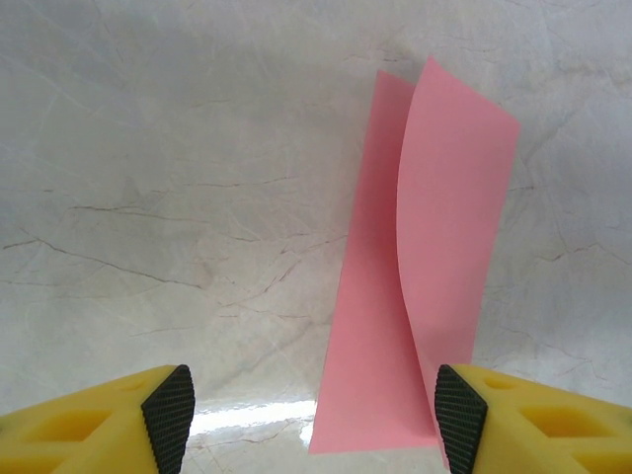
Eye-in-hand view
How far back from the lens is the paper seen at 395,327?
8.0 in
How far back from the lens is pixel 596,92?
10.6 in
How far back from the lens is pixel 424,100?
8.0 in
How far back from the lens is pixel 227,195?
6.4 in
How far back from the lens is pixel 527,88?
9.4 in
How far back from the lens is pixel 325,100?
7.1 in
